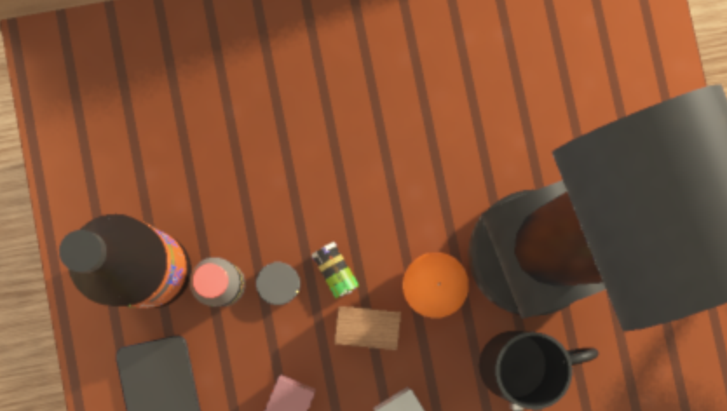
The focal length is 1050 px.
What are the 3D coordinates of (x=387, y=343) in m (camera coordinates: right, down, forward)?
(0.023, 0.132, 0.996)

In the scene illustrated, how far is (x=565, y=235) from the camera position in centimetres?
66.7

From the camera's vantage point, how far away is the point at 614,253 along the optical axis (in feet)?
1.738

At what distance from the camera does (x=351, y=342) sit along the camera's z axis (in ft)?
3.264

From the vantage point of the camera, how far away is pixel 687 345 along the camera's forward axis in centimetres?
105.1

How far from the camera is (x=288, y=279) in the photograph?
1.026m

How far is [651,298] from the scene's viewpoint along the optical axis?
0.519 m

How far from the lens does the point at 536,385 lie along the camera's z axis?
103.8 cm

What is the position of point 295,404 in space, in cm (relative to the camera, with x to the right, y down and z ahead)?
(-6.4, 18.9, 98.5)

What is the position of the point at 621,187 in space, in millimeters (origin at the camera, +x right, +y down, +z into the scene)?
(128, -9, 518)

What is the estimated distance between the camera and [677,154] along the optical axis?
51.0 cm

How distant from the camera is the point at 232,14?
1.074 m
